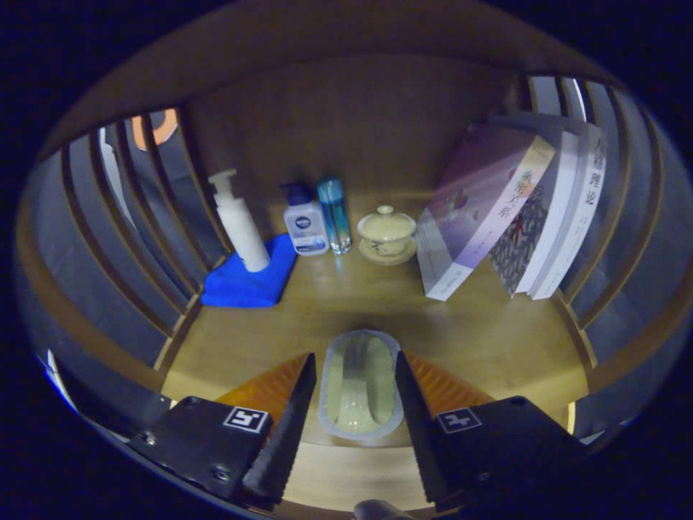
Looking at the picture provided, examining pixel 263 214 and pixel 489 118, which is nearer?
pixel 489 118

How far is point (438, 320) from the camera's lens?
0.234 m

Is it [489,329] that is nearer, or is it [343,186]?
[489,329]

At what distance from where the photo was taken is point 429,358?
0.198 metres

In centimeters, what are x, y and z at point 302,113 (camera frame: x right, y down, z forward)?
(-6.2, -22.8, 25.0)

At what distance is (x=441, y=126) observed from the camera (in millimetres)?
240

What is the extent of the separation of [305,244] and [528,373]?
14.04 inches

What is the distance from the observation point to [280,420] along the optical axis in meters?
0.068

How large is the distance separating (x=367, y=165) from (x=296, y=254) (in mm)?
193

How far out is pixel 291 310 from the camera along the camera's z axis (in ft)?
0.924

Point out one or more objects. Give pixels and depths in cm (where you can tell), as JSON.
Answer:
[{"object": "folded blue cloth", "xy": [249, 277], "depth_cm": 31.8}, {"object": "wooden bench", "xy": [502, 340], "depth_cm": 19.1}, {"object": "slatted wooden side wall", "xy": [613, 216]}, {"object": "saucer", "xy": [388, 260], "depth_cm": 31.4}, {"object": "tall white pump bottle", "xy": [239, 221], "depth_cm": 30.3}, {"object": "dark blue cap", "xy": [298, 193], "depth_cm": 30.6}]

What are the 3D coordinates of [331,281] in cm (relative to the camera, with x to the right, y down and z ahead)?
(-2.0, 3.3, 31.6)

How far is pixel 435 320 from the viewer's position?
0.770ft

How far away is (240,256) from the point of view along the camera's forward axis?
13.24 inches

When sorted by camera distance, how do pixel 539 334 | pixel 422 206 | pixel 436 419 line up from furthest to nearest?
1. pixel 422 206
2. pixel 539 334
3. pixel 436 419

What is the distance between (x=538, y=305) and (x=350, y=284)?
0.838ft

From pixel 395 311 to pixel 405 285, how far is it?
0.047 meters

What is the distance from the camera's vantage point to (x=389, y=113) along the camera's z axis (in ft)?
0.788
